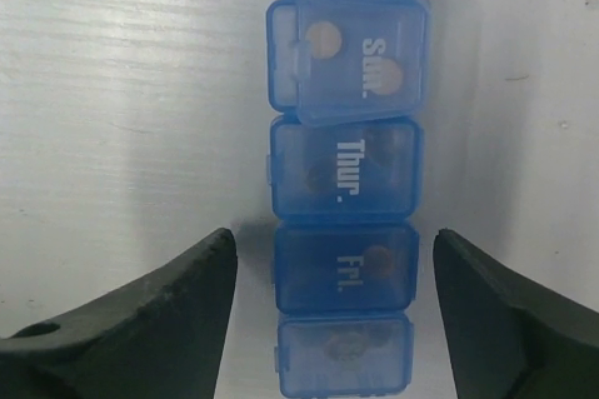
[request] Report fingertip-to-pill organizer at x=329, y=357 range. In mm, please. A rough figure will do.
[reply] 34
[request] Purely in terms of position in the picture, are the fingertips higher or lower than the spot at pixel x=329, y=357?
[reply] higher
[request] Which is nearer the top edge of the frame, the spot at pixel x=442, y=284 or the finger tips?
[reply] the finger tips
